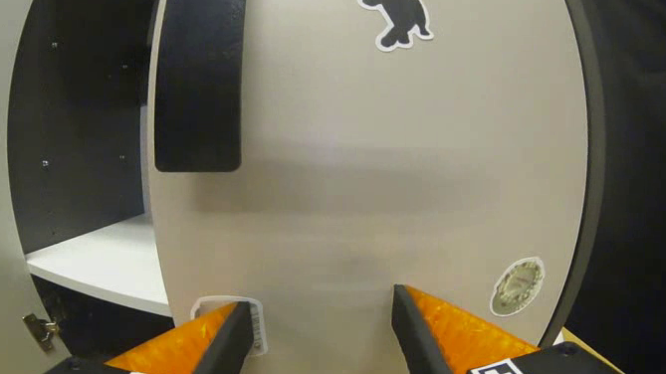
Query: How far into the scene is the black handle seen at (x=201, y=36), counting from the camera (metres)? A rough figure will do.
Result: 0.09 metres
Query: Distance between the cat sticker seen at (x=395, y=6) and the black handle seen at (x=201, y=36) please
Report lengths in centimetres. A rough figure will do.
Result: 9 centimetres
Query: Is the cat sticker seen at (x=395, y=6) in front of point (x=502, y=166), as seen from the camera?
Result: yes
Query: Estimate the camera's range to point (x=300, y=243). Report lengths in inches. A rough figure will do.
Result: 6 inches
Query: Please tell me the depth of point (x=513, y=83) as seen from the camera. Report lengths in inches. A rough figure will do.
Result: 6 inches
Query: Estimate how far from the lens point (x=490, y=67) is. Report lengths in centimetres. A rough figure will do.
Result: 14 centimetres
